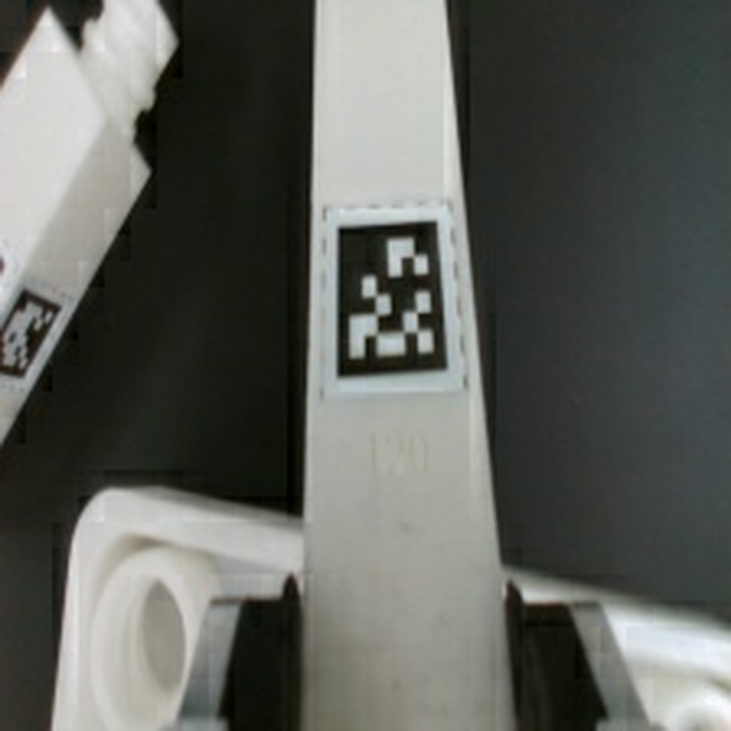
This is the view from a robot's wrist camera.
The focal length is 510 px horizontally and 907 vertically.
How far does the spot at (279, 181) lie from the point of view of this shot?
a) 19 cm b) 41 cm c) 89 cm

a

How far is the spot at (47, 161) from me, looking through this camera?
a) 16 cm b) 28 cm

a

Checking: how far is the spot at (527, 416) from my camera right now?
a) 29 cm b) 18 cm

b

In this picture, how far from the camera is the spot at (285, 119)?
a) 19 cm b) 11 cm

a

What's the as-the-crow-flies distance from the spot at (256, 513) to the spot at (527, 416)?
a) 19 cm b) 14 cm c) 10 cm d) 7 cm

c

